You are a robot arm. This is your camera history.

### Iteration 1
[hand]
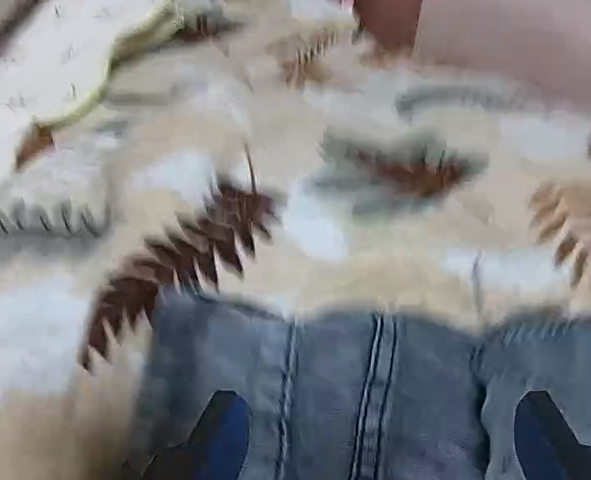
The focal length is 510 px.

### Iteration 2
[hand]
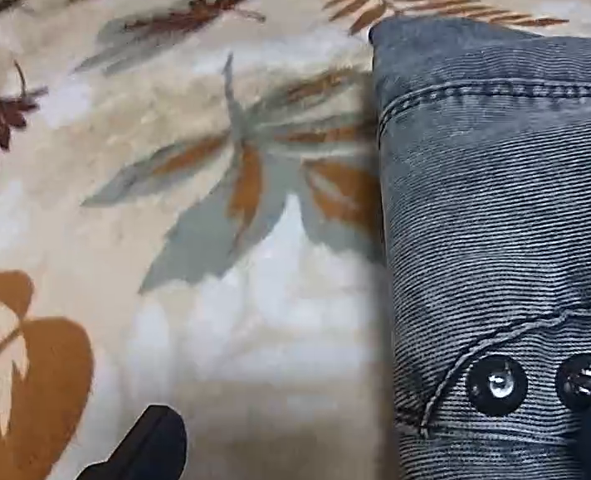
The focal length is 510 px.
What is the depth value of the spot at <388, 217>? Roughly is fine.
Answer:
15 centimeters
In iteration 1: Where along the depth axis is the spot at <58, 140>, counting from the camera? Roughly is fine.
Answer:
40 centimeters
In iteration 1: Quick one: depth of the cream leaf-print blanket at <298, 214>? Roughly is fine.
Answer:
36 centimeters
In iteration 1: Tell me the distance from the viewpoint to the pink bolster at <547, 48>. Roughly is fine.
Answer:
59 centimeters
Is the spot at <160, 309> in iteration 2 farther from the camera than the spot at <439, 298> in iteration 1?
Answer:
no
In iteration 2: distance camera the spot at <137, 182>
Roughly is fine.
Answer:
23 centimeters
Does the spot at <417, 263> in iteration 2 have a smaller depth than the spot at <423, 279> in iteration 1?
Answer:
yes
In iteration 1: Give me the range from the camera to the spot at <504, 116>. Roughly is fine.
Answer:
51 centimeters
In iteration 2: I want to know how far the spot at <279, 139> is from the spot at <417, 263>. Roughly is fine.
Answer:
12 centimeters
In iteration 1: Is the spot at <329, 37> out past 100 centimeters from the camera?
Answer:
no
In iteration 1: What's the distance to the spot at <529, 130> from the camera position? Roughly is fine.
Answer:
50 centimeters
